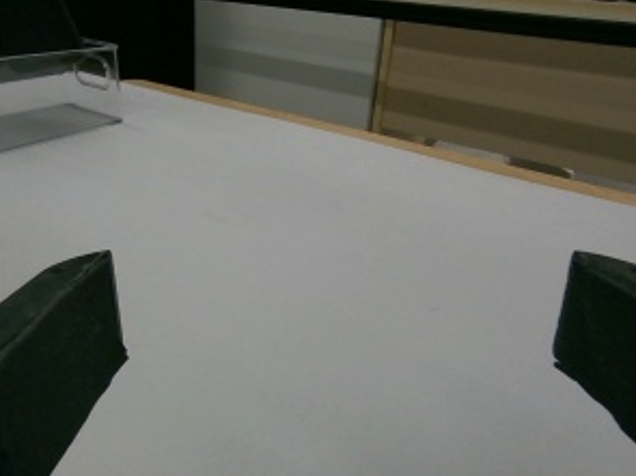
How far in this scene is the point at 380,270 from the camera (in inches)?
10.48

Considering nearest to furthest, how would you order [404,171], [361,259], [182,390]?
[182,390]
[361,259]
[404,171]

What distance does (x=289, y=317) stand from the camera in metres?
0.224

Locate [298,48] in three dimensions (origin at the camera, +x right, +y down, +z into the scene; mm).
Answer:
(-66, -637, 1570)

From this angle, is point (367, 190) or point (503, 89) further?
point (503, 89)

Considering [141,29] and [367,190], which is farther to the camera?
[141,29]

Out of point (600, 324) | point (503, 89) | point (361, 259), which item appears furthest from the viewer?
point (503, 89)

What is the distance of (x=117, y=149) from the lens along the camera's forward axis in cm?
40.0

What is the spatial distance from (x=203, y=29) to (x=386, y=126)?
2.613ft

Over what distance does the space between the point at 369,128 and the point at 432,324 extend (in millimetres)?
1399

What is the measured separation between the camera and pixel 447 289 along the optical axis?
255mm

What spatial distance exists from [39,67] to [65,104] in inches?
1.65

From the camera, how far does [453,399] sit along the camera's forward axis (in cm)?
18.9

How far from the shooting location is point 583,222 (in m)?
0.339

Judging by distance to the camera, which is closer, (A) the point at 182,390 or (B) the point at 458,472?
(B) the point at 458,472

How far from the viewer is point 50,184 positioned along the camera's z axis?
1.084ft

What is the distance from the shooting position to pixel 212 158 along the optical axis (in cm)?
39.9

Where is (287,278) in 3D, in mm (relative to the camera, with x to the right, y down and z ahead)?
(-16, 22, 252)

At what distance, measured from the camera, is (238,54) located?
1704 mm

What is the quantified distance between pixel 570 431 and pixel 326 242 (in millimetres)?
157

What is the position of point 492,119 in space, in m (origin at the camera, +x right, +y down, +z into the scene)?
(0.505, -0.344, 1.385)

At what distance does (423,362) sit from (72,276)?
16.3cm

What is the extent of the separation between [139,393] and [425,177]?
0.290 metres
